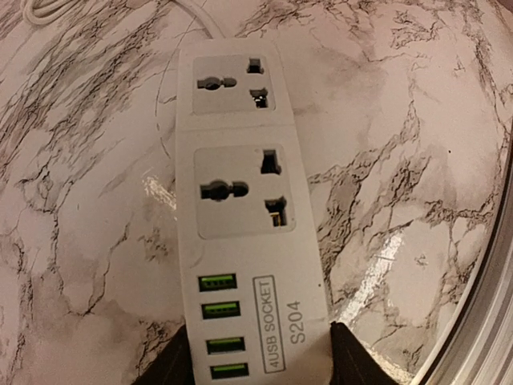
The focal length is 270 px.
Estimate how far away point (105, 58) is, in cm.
15.7
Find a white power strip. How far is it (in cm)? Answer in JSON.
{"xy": [253, 285], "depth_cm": 8.6}
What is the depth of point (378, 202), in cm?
13.0
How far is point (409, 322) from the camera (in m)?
0.112
